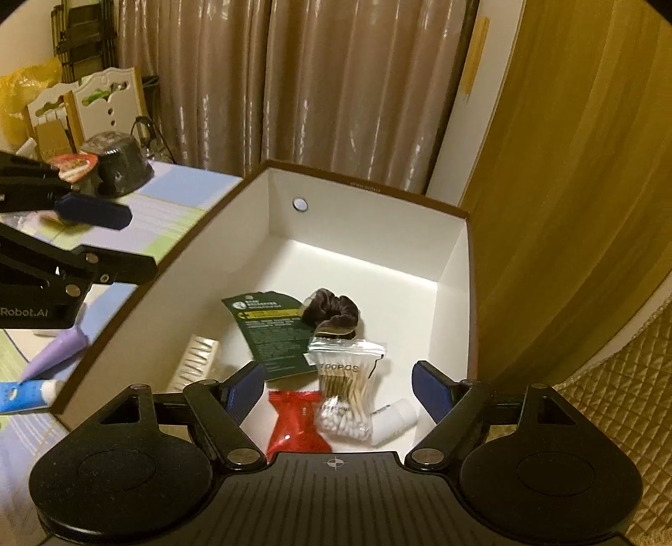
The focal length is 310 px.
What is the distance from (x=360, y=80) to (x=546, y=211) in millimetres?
1008

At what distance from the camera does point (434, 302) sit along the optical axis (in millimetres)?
380

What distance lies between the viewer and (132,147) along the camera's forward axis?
1.471 ft

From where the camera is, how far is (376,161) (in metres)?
1.298

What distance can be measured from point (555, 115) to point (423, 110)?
0.868m

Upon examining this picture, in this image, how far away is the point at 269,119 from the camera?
49.77 inches

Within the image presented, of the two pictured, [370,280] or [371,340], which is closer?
[371,340]

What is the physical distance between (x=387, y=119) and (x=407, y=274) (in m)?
1.014

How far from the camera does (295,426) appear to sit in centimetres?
23.8

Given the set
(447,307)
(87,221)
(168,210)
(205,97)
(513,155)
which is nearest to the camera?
(87,221)

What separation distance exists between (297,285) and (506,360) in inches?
23.43

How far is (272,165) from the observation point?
0.346m

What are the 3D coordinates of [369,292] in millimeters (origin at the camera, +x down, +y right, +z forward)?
(1, 41, 382)

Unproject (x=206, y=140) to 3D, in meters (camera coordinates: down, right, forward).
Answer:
(-0.787, -0.677, 1.413)

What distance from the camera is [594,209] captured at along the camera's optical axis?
37.6cm

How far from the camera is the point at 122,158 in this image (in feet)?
1.423

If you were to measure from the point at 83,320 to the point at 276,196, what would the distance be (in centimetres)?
29.6

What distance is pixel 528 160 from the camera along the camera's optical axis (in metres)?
0.378

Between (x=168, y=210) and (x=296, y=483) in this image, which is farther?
(x=168, y=210)

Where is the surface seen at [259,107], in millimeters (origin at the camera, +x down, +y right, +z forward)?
(-839, -350, 1236)

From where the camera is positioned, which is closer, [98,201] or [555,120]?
[98,201]

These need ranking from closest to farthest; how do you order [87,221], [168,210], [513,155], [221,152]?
[87,221] → [513,155] → [168,210] → [221,152]

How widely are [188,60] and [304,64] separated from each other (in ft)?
2.039
